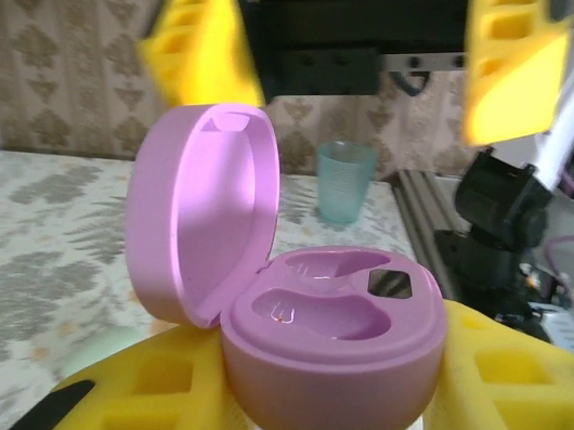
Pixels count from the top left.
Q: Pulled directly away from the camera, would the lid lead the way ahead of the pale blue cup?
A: No.
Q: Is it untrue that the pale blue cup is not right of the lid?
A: Yes.
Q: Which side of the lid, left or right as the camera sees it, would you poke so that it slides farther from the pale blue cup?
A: Right.
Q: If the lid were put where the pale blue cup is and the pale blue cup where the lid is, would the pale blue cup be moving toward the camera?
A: Yes.
